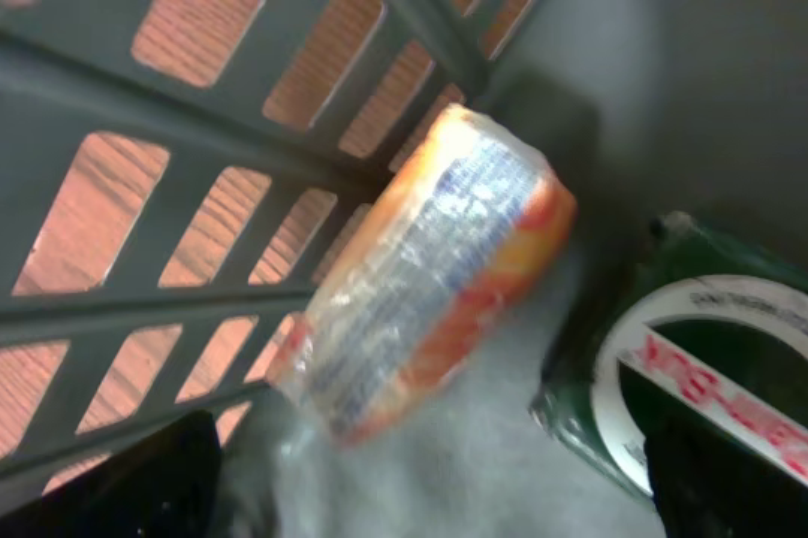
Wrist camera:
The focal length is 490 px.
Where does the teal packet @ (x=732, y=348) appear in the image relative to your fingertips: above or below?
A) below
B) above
B
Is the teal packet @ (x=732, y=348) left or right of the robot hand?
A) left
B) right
B
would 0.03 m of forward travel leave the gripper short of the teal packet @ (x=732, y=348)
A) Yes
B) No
B
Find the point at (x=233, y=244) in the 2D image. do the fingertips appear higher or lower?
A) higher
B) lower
B
